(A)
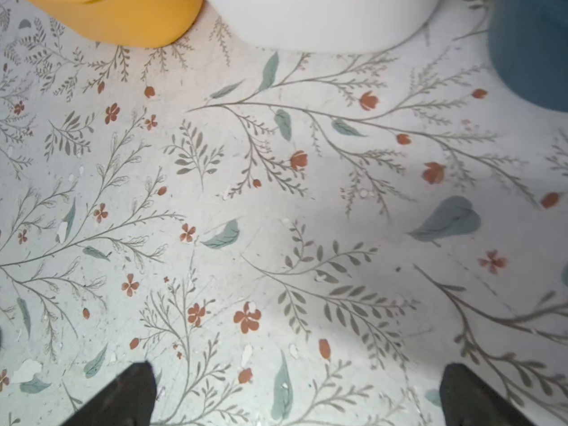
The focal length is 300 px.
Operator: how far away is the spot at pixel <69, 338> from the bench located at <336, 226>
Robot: 212 millimetres
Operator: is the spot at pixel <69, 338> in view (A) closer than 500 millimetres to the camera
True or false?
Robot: True
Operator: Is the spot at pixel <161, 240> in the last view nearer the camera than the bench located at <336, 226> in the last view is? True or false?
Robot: False
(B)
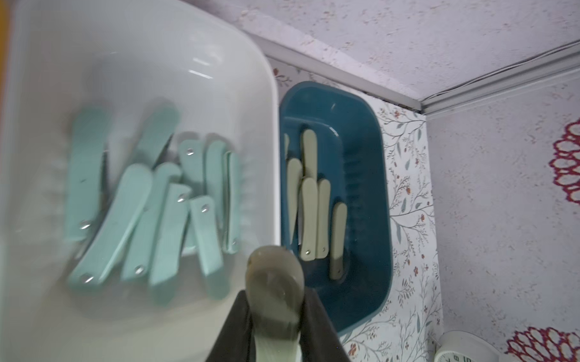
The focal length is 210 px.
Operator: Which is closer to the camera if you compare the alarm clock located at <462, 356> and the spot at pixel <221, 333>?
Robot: The spot at pixel <221, 333>
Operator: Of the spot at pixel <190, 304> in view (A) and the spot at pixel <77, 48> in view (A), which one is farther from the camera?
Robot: The spot at pixel <77, 48> in view (A)
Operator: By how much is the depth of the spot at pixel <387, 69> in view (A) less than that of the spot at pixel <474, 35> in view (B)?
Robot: 148 millimetres
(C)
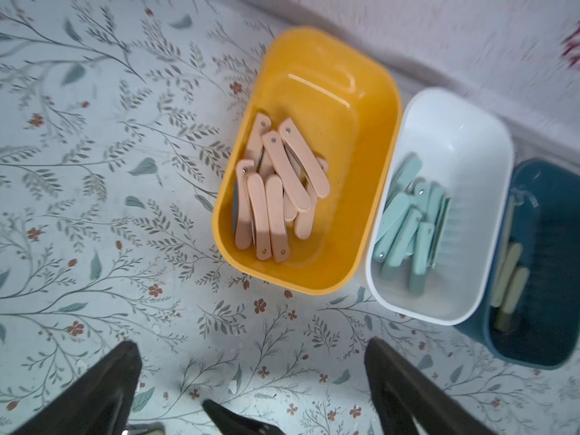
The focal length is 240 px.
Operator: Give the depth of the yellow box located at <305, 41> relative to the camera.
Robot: 260 millimetres
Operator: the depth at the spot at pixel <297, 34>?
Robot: 250 millimetres
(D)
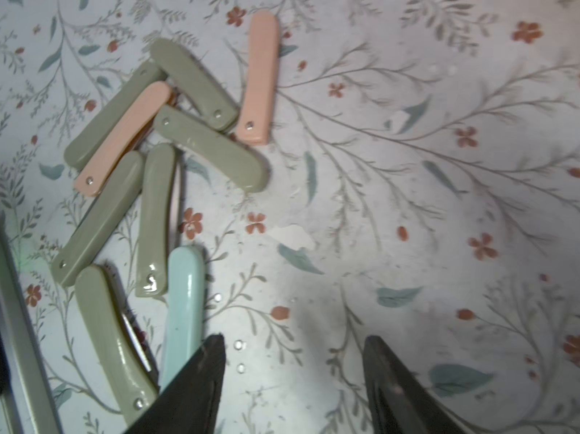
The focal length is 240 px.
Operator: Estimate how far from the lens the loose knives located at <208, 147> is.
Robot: 171 millimetres
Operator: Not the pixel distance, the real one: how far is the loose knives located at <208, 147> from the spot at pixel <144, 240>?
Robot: 73 millimetres
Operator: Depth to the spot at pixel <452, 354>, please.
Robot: 128 millimetres
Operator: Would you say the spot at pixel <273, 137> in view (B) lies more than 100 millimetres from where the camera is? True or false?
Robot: True
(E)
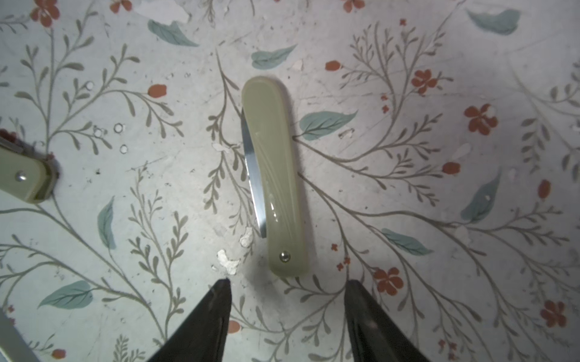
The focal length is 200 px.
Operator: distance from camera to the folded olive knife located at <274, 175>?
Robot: 110 millimetres
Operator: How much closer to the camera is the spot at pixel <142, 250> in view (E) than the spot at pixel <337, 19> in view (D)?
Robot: 65 millimetres
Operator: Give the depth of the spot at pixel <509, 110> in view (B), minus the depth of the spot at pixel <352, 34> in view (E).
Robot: 348 millimetres
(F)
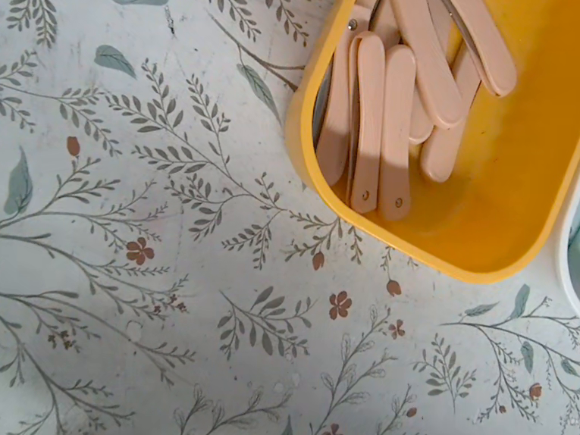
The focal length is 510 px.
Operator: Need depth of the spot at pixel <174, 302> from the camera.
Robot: 294 millimetres
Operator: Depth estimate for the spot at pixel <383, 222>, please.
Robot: 316 millimetres
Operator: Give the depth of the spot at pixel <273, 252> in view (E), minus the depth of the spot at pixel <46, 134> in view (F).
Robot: -157 millimetres
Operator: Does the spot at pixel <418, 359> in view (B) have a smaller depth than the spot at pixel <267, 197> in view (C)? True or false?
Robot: False
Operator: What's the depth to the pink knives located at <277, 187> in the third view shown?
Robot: 282 millimetres
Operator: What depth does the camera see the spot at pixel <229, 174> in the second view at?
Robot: 205 millimetres
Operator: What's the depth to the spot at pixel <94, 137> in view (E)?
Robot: 120 millimetres
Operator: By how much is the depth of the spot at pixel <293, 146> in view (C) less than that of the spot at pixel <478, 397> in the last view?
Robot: 68 millimetres
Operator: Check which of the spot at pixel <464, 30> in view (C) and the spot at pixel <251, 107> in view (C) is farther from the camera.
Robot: The spot at pixel <464, 30> in view (C)
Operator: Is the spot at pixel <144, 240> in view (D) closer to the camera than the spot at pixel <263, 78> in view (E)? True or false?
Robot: False
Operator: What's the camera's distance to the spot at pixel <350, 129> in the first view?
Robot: 183 millimetres
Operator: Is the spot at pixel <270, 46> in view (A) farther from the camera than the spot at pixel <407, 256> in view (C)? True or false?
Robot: False
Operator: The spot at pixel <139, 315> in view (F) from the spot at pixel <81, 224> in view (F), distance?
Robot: 57 millimetres
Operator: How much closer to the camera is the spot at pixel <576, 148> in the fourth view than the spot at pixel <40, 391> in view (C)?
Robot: 94 millimetres
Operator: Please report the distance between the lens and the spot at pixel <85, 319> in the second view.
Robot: 148 millimetres
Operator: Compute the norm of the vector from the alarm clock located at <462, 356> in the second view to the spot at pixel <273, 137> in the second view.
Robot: 506 millimetres
